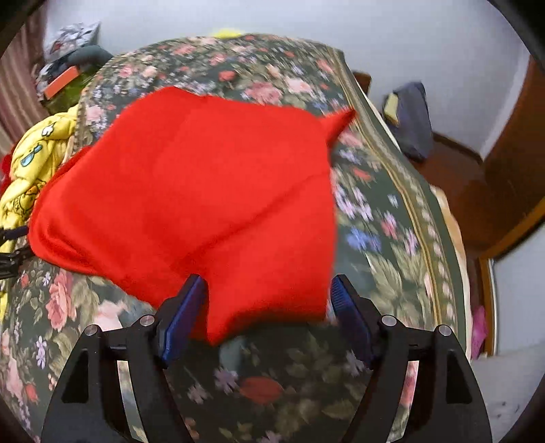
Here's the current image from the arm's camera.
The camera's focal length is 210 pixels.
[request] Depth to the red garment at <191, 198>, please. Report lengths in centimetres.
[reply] 12.5
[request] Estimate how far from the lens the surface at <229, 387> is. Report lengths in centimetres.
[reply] 8.9
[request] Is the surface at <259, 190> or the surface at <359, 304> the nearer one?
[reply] surface at <359, 304>
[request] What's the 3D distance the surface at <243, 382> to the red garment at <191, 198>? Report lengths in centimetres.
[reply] 11.4
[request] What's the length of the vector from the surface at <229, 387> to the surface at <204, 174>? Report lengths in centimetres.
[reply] 13.4
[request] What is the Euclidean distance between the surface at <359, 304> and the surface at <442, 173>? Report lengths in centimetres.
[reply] 142.9
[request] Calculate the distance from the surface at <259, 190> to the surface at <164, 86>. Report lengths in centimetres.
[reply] 46.6
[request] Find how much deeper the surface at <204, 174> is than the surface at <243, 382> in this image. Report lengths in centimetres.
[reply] 4.3
